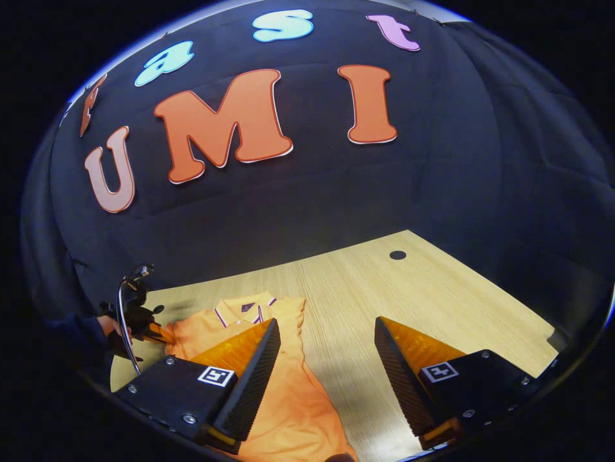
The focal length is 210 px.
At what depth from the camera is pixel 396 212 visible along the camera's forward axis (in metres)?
0.64

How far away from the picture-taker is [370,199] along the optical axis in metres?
0.59

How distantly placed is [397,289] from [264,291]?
34.3cm

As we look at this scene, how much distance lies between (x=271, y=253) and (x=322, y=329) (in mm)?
329

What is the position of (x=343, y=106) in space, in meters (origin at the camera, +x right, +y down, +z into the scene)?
(0.086, -0.369, 0.443)

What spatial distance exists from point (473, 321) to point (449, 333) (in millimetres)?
62

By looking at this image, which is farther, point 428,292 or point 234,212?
point 234,212

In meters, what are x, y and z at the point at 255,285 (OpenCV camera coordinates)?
(-0.150, 0.177, 0.563)

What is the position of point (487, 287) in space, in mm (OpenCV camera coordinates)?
(406, 142, 318)

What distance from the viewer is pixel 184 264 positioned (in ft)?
1.93

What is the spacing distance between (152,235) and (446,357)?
0.72 meters

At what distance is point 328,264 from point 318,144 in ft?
1.25

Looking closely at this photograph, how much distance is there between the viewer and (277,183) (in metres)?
0.52

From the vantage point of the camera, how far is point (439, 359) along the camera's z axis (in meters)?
0.07

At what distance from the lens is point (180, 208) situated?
1.638 feet

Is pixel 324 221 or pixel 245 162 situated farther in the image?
pixel 324 221

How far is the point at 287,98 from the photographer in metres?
0.41

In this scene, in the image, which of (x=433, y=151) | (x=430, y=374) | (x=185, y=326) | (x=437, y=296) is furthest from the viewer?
(x=433, y=151)

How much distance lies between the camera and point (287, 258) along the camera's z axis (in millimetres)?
648

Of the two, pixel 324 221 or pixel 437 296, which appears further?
pixel 324 221

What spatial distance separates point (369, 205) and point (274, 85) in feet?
1.57

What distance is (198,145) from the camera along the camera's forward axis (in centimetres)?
42.6

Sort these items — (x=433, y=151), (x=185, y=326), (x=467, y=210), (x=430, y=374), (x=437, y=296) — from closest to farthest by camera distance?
(x=430, y=374) < (x=437, y=296) < (x=185, y=326) < (x=433, y=151) < (x=467, y=210)
